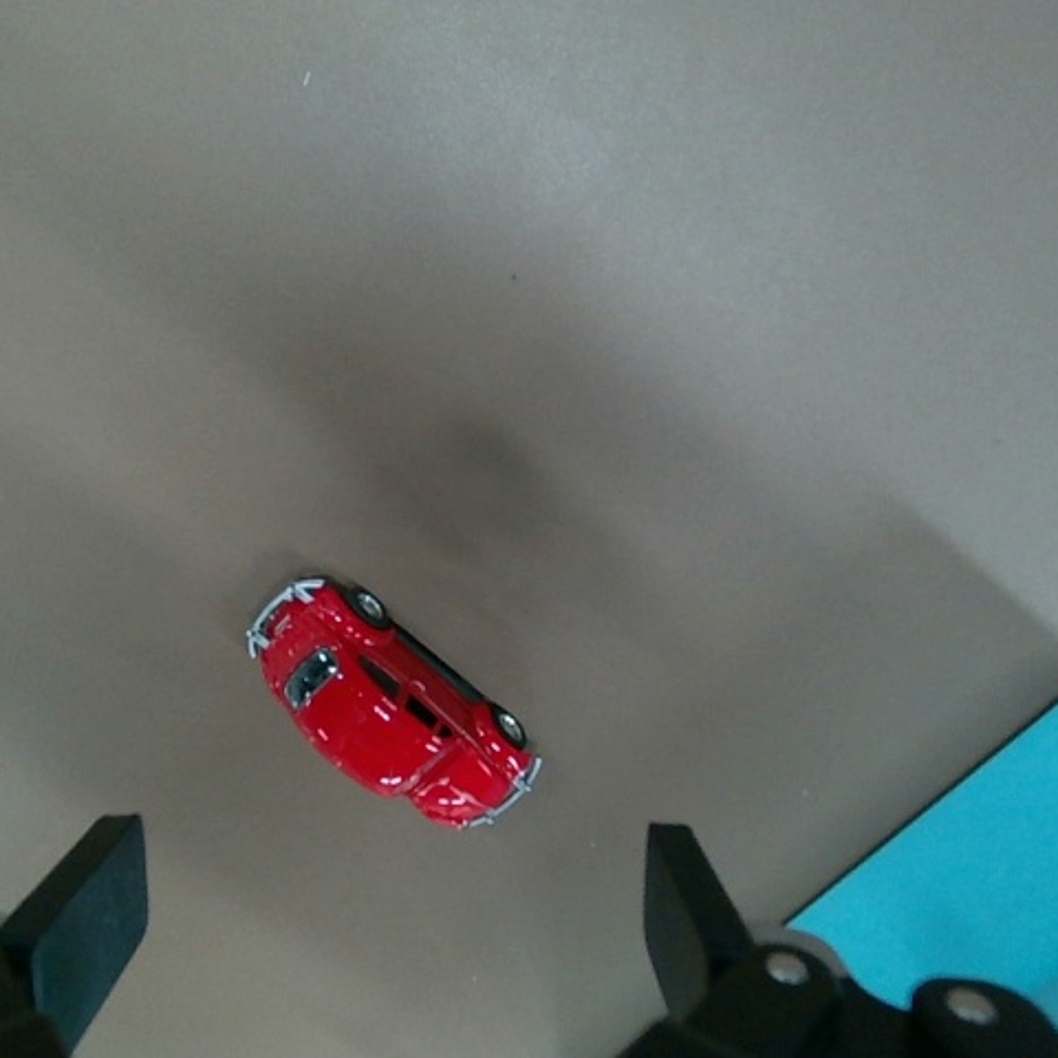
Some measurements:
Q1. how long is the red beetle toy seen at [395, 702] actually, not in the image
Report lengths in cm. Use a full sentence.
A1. At full length, the red beetle toy seen at [395, 702] measures close to 11.2 cm.

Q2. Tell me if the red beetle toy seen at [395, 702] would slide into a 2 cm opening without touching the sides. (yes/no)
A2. no

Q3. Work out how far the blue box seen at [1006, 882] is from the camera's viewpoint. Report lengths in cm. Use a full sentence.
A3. The z-distance from the camera to the blue box seen at [1006, 882] is 27.5 cm.

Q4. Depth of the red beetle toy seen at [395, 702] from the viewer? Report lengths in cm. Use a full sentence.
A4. From the lens, the red beetle toy seen at [395, 702] is about 28.4 cm away.

